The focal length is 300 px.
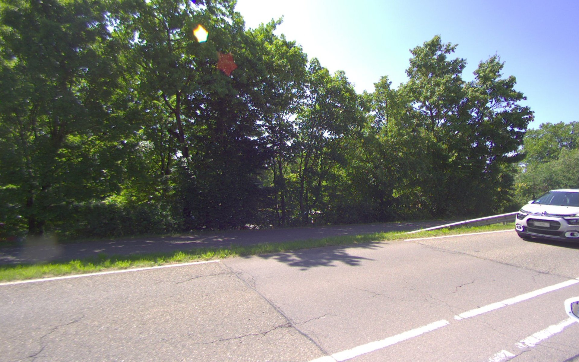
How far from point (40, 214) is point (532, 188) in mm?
34169

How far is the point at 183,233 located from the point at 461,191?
17471mm

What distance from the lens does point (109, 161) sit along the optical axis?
10.0 m

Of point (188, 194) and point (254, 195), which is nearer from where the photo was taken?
point (188, 194)

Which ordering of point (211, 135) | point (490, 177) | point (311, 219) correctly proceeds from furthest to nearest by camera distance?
point (490, 177) → point (311, 219) → point (211, 135)

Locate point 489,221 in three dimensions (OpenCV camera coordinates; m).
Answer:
(8.07, 1.49, 12.14)

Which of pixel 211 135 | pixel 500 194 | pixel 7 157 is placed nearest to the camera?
pixel 7 157

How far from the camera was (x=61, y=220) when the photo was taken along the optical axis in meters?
9.95

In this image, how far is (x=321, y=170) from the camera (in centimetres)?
1469

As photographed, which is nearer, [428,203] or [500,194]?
[428,203]

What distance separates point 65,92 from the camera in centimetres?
849

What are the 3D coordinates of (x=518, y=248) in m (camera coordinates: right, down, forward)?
(5.39, 1.48, 7.05)

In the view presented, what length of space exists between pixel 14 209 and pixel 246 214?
749 centimetres

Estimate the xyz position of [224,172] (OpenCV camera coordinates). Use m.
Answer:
(-2.83, -0.43, 12.45)

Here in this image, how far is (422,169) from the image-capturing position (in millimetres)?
17607

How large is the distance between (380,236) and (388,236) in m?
0.23

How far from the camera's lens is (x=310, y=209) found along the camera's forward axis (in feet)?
58.7

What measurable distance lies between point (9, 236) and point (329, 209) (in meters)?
12.1

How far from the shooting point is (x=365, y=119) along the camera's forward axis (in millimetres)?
15777

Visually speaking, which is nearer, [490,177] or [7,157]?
[7,157]

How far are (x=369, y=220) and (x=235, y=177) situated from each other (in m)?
7.17

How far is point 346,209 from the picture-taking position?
15.4 m

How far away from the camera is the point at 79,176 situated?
381 inches
